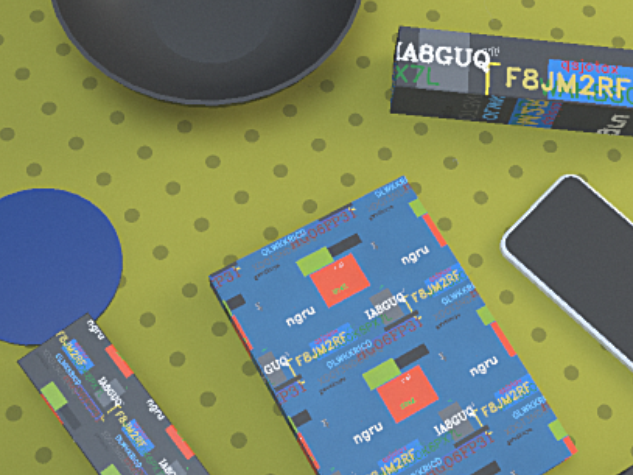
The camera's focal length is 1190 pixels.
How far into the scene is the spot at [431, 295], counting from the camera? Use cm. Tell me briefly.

About 70.9 centimetres from the camera.

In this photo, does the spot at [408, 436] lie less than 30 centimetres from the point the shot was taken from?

no

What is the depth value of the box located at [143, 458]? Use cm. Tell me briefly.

Maybe 65.7 centimetres.

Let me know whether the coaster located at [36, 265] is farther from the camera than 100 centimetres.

no

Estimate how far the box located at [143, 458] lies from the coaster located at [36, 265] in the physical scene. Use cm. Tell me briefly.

Approximately 14.5 centimetres.

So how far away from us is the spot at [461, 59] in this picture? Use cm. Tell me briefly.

Somewhere near 74.5 centimetres.

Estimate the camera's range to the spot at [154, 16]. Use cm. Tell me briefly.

Roughly 78.9 centimetres.

